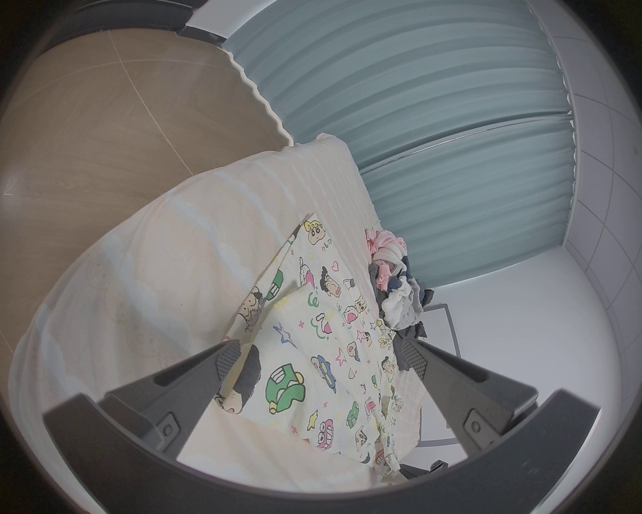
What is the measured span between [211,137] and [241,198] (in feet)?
2.571

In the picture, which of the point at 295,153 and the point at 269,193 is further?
the point at 295,153

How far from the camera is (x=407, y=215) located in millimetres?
1488

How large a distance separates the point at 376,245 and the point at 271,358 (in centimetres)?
60.2

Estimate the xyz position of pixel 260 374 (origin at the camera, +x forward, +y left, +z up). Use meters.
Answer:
(0.106, 0.042, -0.085)

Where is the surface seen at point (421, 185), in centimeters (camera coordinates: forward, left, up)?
(127.3, -85.1, 60.5)

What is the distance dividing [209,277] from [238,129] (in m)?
1.087

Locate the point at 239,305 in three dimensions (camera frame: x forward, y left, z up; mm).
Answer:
(136, 68, -41)

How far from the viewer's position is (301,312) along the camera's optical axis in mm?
184

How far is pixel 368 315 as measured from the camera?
39.2cm

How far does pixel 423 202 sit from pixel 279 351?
5.445ft

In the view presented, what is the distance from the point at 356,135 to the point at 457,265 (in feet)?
5.751

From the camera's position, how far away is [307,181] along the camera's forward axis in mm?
339

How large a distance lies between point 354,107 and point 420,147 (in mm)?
582

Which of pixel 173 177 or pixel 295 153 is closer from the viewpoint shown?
pixel 295 153

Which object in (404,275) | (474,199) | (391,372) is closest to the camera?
(391,372)

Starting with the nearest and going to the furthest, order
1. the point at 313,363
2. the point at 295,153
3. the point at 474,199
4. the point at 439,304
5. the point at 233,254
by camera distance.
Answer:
the point at 233,254 < the point at 313,363 < the point at 295,153 < the point at 474,199 < the point at 439,304

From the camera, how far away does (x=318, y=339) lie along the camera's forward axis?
202 mm

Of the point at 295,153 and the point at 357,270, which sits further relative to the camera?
the point at 357,270

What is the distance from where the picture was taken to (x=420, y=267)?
186.5 centimetres

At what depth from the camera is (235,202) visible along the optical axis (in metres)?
0.170

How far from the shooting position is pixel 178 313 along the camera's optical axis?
0.092 meters

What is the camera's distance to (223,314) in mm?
120
